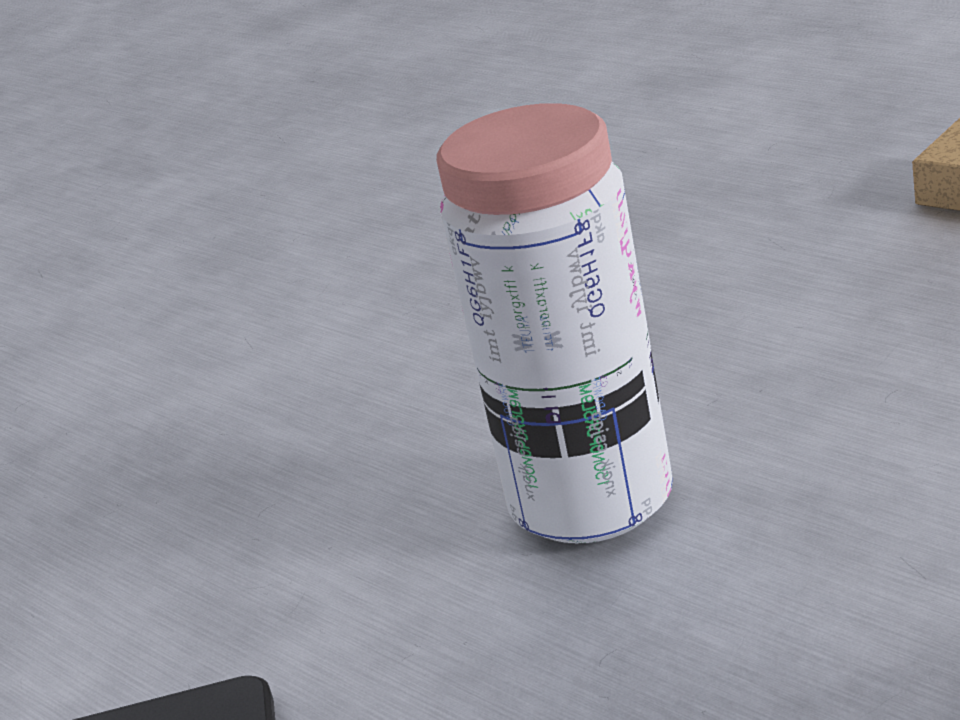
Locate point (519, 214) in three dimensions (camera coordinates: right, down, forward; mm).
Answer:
(13, -46, 557)

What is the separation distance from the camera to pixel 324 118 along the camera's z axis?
103.2 centimetres

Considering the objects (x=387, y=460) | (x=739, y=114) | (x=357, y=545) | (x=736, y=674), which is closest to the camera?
(x=736, y=674)

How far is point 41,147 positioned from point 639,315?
600 mm

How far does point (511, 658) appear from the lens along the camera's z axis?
1.894 feet

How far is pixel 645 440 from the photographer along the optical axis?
0.608m

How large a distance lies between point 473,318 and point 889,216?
282 millimetres

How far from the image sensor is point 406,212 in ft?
2.939

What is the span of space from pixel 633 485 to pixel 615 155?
13.11 inches

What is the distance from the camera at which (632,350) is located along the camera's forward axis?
59.1 cm

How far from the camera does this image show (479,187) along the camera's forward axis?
1.819ft

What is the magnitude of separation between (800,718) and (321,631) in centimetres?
17.3

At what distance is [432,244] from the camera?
858 millimetres

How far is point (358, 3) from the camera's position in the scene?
3.964 ft

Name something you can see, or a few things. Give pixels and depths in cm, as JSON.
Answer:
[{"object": "jar", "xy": [556, 320], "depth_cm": 57.1}]

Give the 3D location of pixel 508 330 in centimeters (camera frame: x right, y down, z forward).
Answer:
(0.9, -1.0, 57.7)

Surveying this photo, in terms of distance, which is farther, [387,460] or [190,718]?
[387,460]

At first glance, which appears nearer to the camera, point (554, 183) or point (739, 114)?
point (554, 183)
